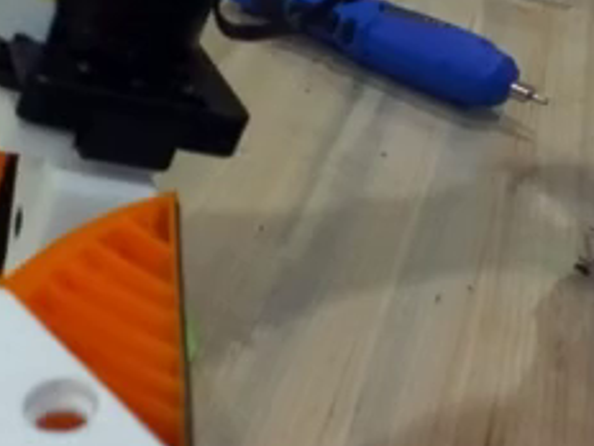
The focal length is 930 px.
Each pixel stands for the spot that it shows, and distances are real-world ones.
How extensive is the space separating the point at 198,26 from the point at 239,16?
382mm

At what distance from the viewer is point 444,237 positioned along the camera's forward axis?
497mm

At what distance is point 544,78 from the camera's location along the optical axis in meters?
0.675

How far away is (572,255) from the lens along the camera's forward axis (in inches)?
20.13

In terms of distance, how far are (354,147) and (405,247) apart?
0.087 metres

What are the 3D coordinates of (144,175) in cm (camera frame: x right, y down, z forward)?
(-4.7, -1.5, 28.4)

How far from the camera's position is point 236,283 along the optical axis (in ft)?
1.409

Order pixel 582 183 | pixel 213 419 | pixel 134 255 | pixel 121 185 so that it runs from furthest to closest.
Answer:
pixel 582 183 → pixel 213 419 → pixel 121 185 → pixel 134 255

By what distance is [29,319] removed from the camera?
0.382 feet

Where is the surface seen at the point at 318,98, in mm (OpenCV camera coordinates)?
(13, -77, 581)

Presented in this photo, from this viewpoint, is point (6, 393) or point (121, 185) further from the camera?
point (121, 185)

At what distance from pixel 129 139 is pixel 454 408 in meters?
0.203

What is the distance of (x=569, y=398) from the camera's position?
42.4 cm

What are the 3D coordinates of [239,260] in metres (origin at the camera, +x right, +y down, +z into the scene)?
(-0.028, 0.017, 0.443)

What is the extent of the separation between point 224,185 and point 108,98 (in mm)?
229

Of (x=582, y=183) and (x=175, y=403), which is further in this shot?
(x=582, y=183)

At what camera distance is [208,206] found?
469 mm

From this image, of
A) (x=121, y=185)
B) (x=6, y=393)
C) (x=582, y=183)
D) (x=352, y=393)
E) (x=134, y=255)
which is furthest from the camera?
(x=582, y=183)

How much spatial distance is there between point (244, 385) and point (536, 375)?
135mm

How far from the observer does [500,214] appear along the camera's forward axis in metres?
0.527

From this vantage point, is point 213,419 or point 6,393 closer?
point 6,393

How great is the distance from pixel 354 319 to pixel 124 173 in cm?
18.0

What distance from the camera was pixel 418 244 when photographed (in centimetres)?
48.6
